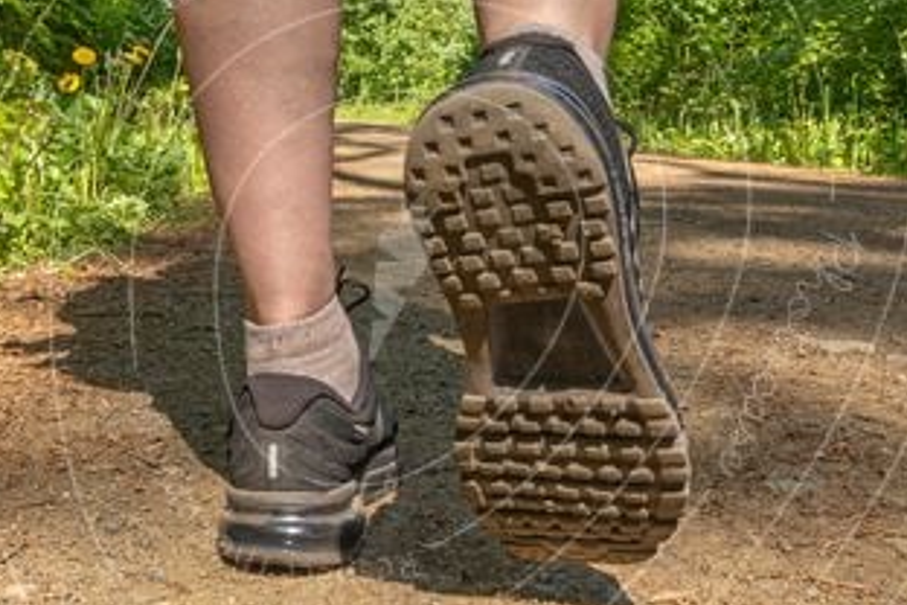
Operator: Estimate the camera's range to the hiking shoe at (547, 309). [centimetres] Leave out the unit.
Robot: 79.1
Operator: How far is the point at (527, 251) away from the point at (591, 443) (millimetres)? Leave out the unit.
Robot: 104
